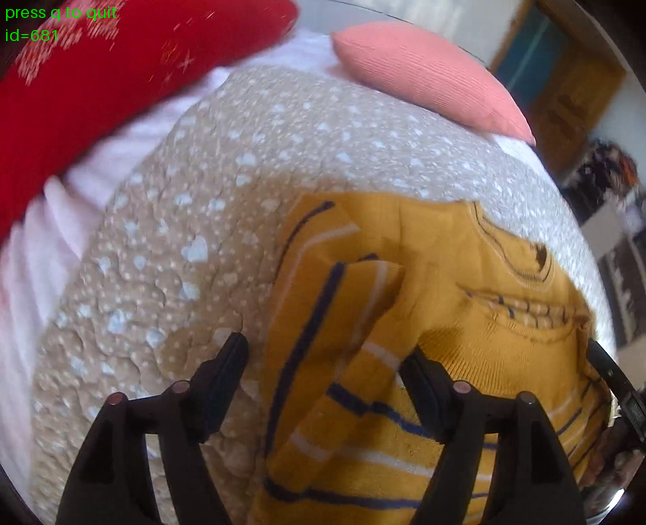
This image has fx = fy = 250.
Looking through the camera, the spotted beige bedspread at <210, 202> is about 16 cm away.
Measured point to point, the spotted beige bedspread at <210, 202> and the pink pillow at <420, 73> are 38 cm apart.
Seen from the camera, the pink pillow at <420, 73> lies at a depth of 28 cm.
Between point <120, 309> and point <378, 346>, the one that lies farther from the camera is point <120, 309>.
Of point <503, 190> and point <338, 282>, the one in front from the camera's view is point <338, 282>.
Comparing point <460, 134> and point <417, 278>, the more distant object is point <460, 134>.
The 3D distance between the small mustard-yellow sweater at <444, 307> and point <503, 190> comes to 31 cm.
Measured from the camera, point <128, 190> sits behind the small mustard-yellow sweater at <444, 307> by 4 cm.
